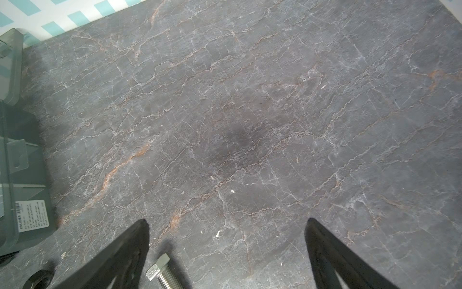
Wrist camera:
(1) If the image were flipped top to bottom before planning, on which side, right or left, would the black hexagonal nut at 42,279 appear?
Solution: left
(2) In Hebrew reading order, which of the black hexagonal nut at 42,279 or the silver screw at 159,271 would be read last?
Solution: the black hexagonal nut
